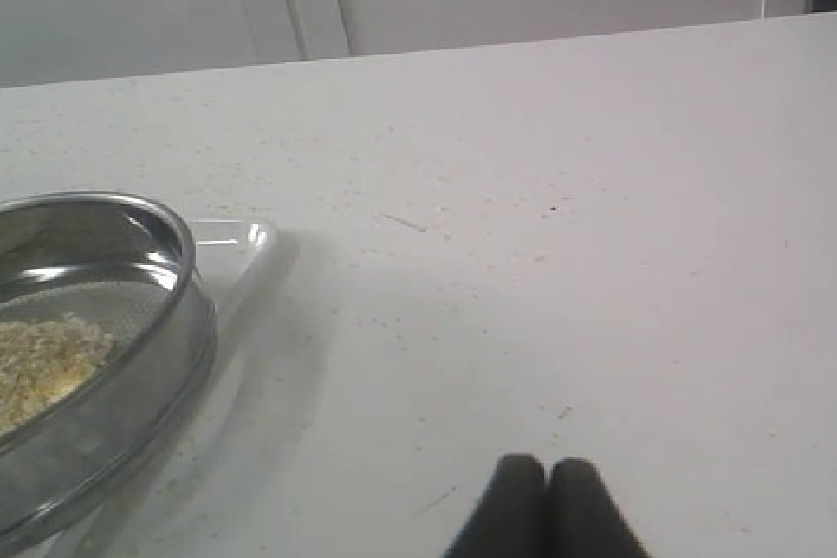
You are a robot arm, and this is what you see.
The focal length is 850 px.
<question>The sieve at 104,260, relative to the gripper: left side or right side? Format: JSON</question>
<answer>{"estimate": "left"}</answer>
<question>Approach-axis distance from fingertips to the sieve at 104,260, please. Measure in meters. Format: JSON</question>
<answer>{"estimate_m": 0.329}</answer>
